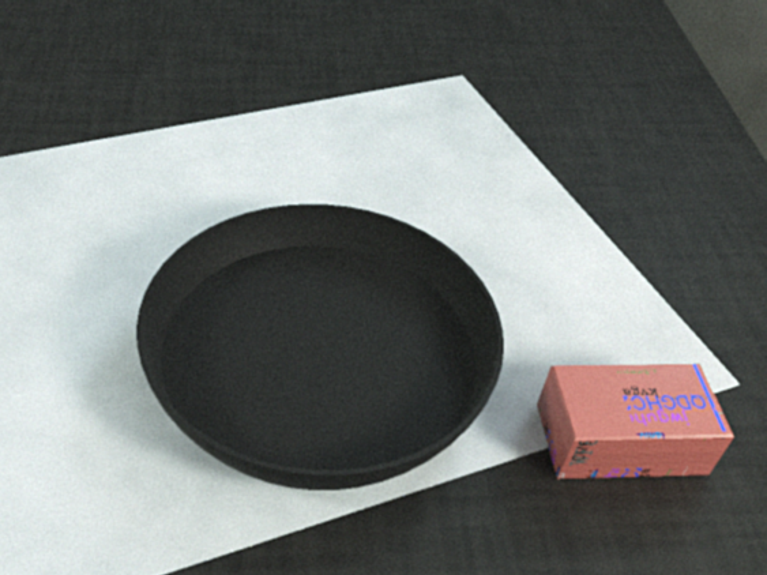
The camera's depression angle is 44°.
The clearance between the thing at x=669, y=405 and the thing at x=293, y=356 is 1.8 centimeters.
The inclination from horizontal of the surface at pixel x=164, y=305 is 69°.
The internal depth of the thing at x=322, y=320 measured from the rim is 1.9 centimeters.
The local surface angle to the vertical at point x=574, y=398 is 90°.
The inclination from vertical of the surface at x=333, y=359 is 90°.
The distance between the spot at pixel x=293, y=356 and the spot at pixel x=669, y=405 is 14.6 centimeters.
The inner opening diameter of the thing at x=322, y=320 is 14.1 centimeters.
